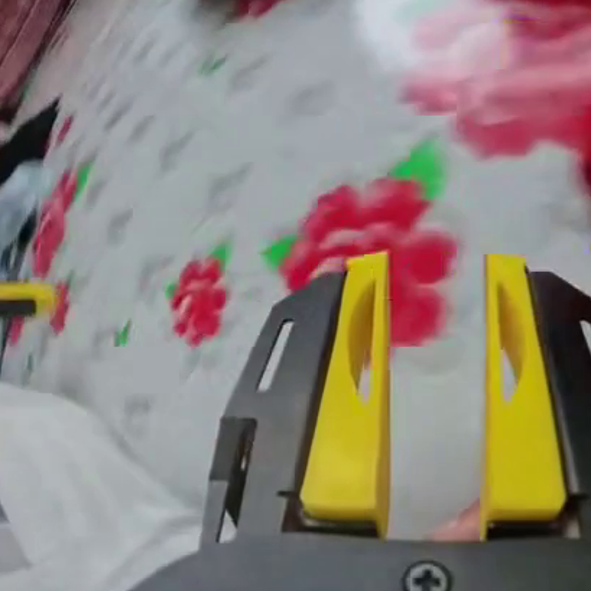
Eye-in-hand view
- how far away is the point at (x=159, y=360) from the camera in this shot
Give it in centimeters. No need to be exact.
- 44 cm
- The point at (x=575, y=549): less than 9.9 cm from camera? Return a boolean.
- true
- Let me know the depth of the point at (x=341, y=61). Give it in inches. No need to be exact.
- 15 in
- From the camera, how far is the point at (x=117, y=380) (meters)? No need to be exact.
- 0.49 m
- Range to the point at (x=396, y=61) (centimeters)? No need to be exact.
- 34 cm
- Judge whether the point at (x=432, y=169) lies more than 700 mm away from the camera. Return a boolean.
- false
